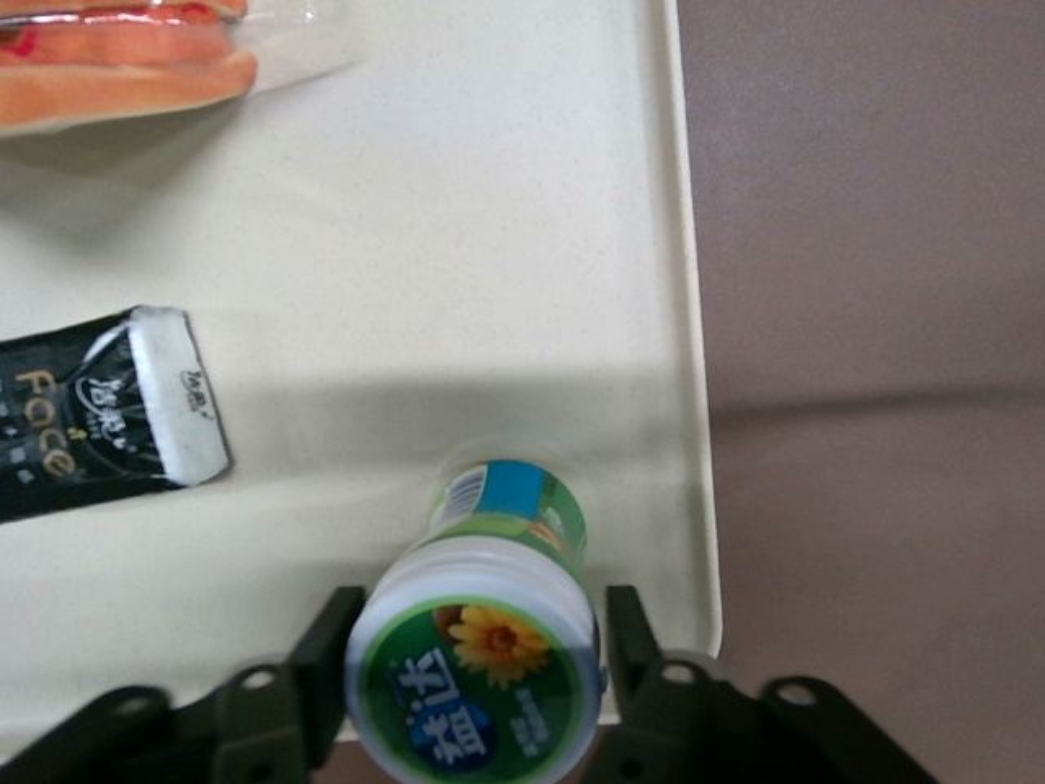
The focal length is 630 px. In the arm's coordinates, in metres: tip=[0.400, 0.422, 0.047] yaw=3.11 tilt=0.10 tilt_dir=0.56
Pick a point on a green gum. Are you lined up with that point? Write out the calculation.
Green gum: at (472, 686)
Where the gripper would land: (490, 609)
Gap right in the image ≈ 0.001 m
Gap up in the image ≈ 0.000 m
Image right, in the arm's axes = (cos(yaw), sin(yaw)) = (cos(3.11), sin(3.11)) = (-1.000, 0.032)
Image up, in the arm's axes = (-sin(yaw), cos(yaw)) = (-0.032, -1.000)
Move = gap right * image right + gap up * image up = 0.001 * (-1.000, 0.032) + 0.000 * (-0.032, -1.000) = (-0.001, 0.000) m
New position = tip + move = (0.400, 0.422) + (-0.001, 0.000) = (0.399, 0.422) m
Distance to move = sqrt((-0.001)^2 + 0.000^2) = 0.001 m
Lined up (within 0.02 m)? 0.001 < 0.02, so yes
